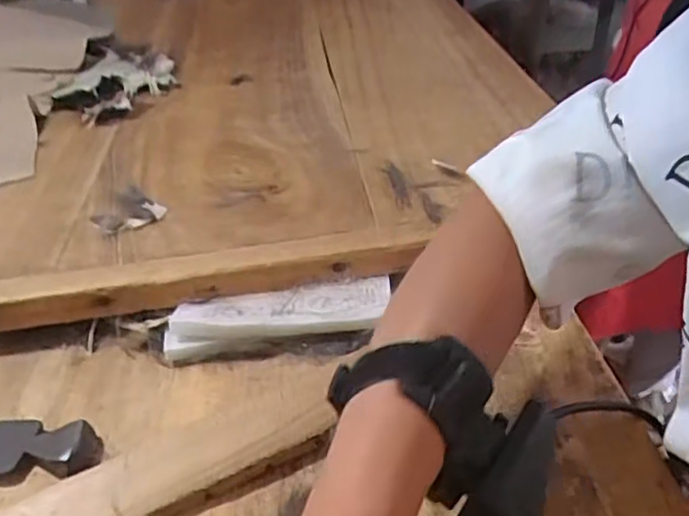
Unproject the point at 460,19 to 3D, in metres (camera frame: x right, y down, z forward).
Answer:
(0.138, -0.285, 0.759)

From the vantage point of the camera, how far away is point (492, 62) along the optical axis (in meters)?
0.682

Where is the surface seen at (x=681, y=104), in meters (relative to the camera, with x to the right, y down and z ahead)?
(0.130, -0.060, 0.241)

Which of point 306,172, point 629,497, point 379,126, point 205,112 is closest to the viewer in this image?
point 629,497

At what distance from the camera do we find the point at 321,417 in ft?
1.198

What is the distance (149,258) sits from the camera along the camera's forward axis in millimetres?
461

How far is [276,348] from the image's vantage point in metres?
0.424

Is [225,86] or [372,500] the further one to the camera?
[225,86]

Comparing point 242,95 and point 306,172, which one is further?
point 242,95

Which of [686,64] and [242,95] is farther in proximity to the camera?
[242,95]

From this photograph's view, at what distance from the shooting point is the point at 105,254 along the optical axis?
473 mm

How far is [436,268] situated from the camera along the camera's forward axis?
314 millimetres

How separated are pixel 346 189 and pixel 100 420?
24.0cm

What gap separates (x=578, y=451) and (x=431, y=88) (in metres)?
0.407

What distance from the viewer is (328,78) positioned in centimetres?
68.0

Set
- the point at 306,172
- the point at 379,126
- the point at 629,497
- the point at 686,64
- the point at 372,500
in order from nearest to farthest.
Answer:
the point at 372,500, the point at 686,64, the point at 629,497, the point at 306,172, the point at 379,126

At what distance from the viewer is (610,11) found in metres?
2.037

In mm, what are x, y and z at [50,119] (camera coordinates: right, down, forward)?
(-299, -141, 672)

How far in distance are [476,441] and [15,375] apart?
12.66 inches

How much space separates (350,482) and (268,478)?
137mm

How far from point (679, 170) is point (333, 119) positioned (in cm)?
41.8

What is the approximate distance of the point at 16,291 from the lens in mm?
440

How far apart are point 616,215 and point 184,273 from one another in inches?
11.16
